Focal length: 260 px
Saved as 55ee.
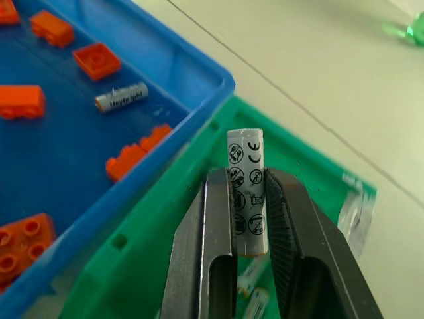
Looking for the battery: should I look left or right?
left

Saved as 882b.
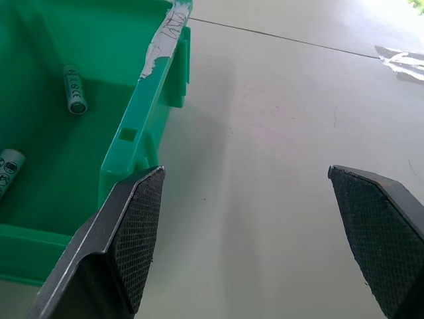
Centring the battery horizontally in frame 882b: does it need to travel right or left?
right

